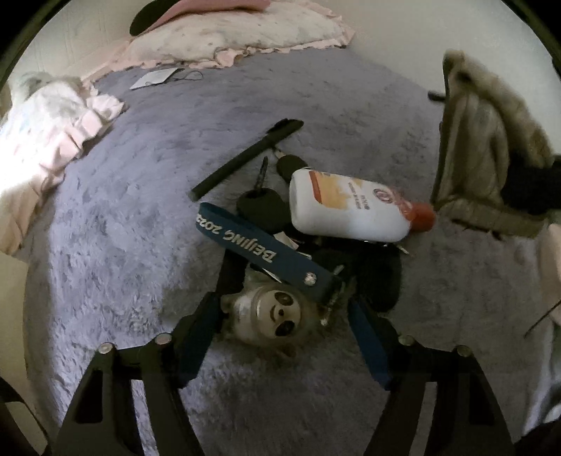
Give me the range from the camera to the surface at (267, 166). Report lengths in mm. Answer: 177
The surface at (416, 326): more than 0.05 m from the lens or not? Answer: Yes.
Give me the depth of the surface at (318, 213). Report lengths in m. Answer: 0.132
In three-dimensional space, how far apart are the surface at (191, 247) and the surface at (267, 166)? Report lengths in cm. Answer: 9.3
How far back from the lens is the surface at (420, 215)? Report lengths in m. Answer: 0.155
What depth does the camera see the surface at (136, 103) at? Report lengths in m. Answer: 0.213
